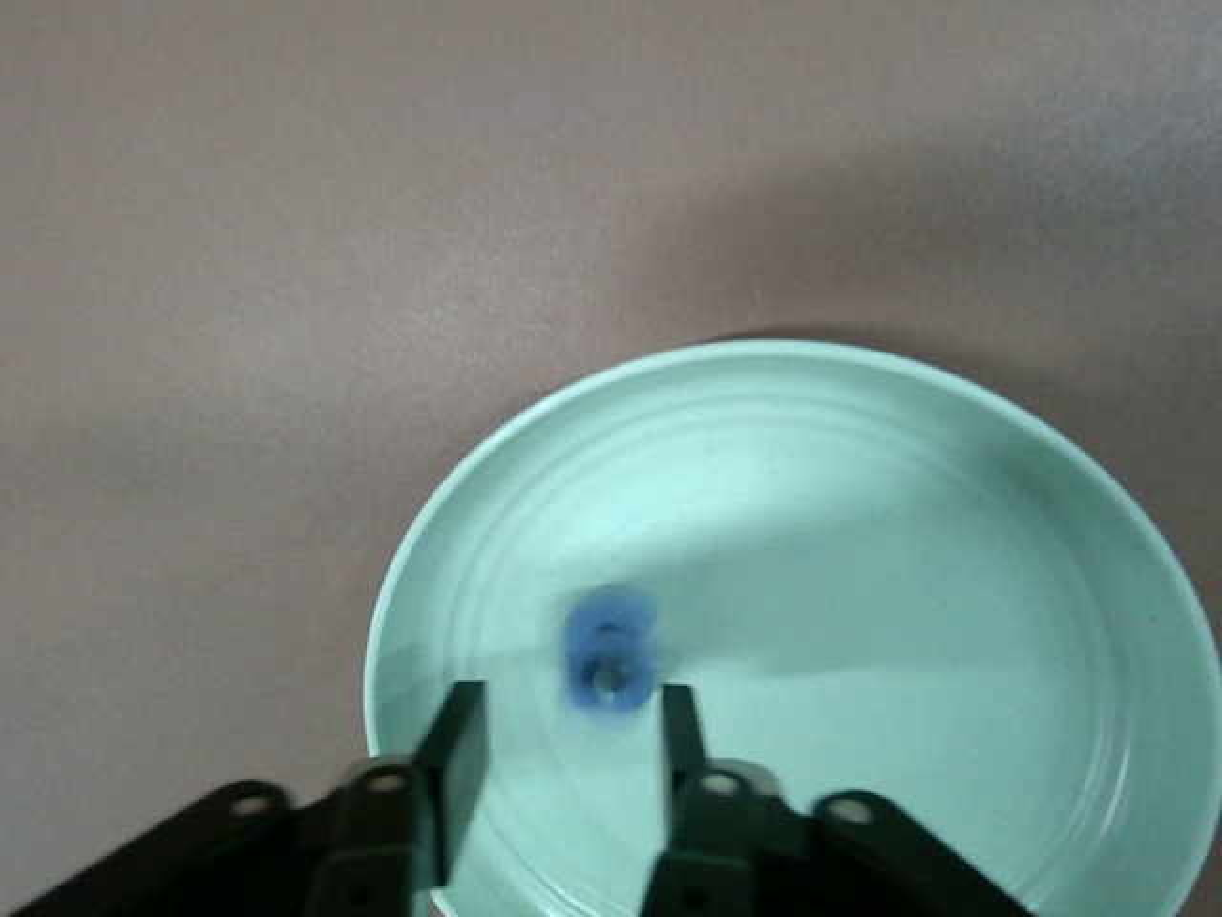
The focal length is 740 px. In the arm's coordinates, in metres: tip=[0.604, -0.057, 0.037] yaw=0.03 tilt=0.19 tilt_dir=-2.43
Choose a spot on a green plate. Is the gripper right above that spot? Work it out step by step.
Green plate: pixel (919, 606)
Going straight down, the gripper lands at: (597, 673)
Offset right in the picture ≈ 0.082 m
Offset up in the picture ≈ 0.022 m
Picture right, in the arm's axes = (cos(yaw), sin(yaw)) = (cos(0.03), sin(0.03)) = (1.000, 0.030)
Picture up, in the arm's axes = (-sin(yaw), cos(yaw)) = (-0.030, 1.000)
Move = offset right * picture right + offset up * picture up = 0.082 * (1.000, 0.030) + 0.022 * (-0.030, 1.000) = (0.081, 0.024) m
Goal = tip + move = (0.604, -0.057) + (0.081, 0.024) = (0.685, -0.033) m
Length of the move = sqrt(0.081^2 + 0.024^2) = 0.084 m
Lined up (within 0.02 m)? 0.084 >= 0.02, so no
